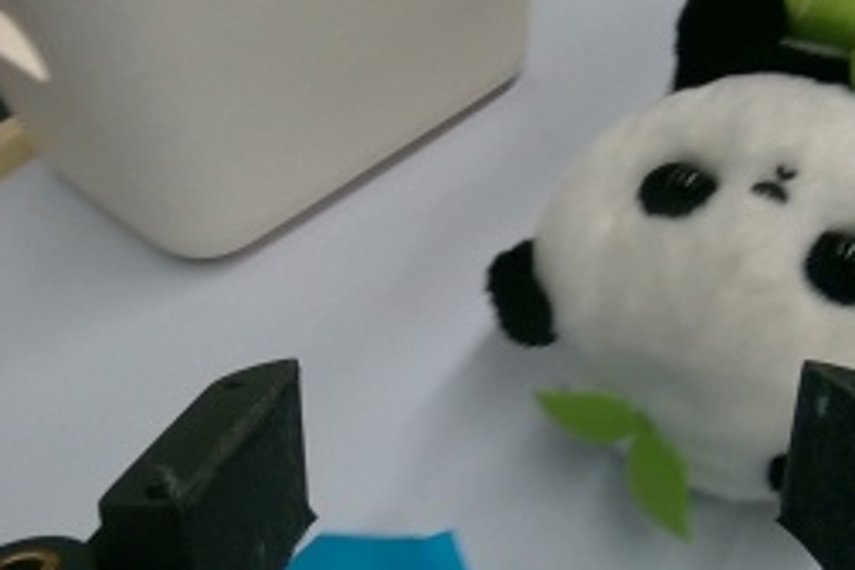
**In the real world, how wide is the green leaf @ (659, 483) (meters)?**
Close to 0.016 meters.

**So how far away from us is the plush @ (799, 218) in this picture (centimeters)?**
It's about 17.9 centimeters away.

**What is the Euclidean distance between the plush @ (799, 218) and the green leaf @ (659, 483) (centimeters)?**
Straight line: 8.5 centimeters.

